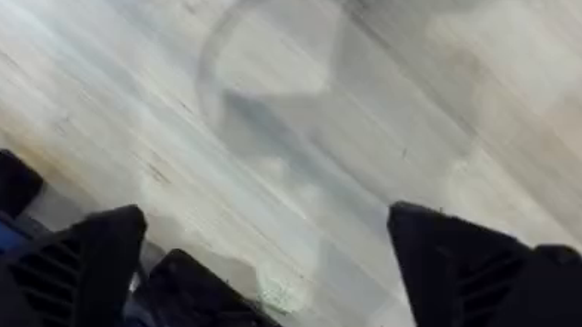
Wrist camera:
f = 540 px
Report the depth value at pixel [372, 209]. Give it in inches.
18.3 in.
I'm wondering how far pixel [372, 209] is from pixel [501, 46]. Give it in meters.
0.161 m.
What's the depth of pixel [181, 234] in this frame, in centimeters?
48.0 cm.
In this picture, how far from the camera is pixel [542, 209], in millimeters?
460 mm.
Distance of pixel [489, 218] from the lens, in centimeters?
46.5 cm.
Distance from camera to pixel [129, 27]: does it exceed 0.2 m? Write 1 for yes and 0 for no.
1
